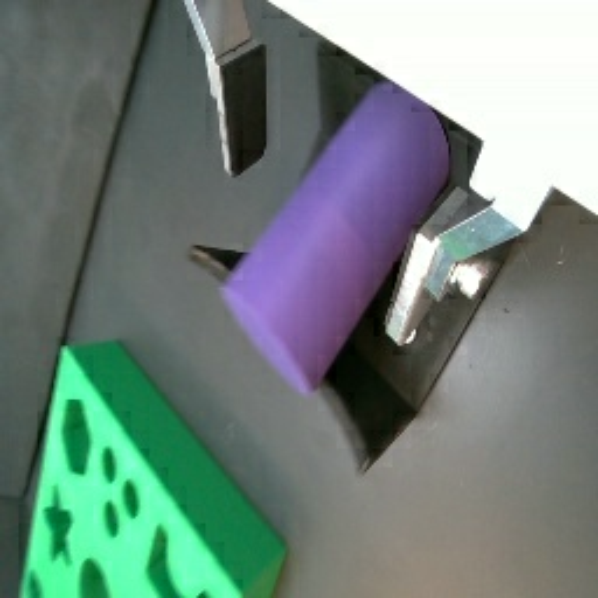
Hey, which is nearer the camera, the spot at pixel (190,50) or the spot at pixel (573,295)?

the spot at pixel (573,295)

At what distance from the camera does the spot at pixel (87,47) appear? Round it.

32 cm

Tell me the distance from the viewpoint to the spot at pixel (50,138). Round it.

34 cm

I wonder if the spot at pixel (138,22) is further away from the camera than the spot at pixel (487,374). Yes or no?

yes

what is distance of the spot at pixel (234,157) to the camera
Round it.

17 cm

